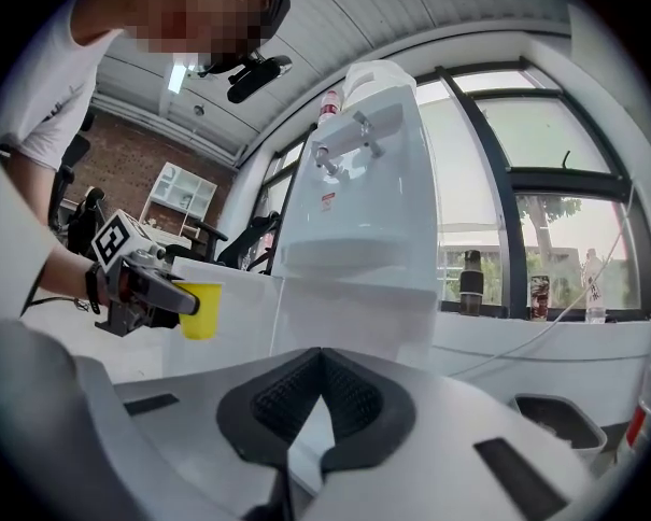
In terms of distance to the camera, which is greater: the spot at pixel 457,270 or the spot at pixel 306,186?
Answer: The spot at pixel 457,270 is further away.
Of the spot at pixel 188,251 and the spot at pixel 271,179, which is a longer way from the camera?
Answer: The spot at pixel 271,179 is further.
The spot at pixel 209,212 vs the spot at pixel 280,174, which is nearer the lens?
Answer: The nearer one is the spot at pixel 280,174.
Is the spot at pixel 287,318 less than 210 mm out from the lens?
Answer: no
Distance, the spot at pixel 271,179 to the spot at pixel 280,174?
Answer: Approximately 208 mm.
